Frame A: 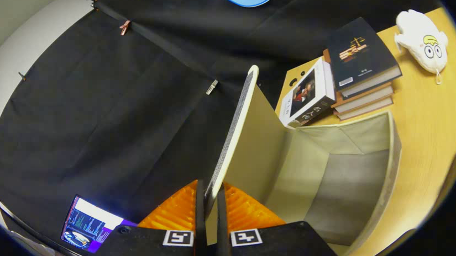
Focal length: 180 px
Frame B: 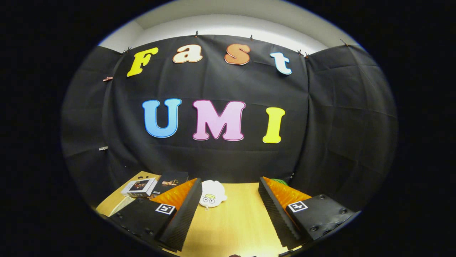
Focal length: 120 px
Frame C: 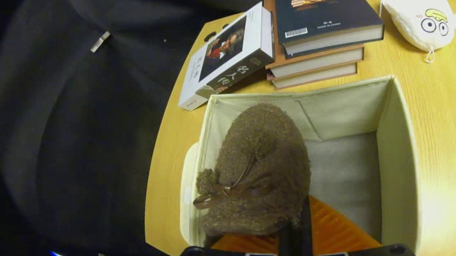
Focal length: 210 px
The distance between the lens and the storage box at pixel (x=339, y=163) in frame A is 33.2cm.
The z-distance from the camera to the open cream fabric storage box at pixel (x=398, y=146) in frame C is 13.9cm.
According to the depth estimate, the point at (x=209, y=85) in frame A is 104.1cm from the camera.
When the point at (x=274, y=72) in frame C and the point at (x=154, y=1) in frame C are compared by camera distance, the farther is the point at (x=154, y=1) in frame C.
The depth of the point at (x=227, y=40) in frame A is 79.4cm.
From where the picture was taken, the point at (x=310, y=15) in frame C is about 27.7cm away.
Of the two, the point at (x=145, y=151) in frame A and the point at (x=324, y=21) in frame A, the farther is the point at (x=145, y=151) in frame A.
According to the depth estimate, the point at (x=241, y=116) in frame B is 79.7cm from the camera.
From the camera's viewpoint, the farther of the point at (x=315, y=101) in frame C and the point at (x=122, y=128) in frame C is the point at (x=122, y=128) in frame C.
